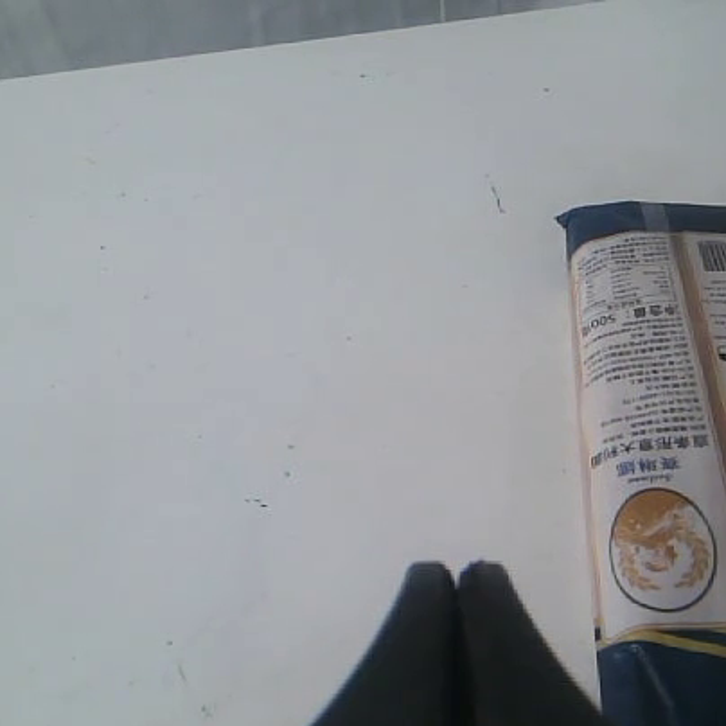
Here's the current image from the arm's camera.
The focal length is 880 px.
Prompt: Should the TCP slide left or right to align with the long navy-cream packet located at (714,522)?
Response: right

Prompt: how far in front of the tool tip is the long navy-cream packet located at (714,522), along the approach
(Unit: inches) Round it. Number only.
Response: 5

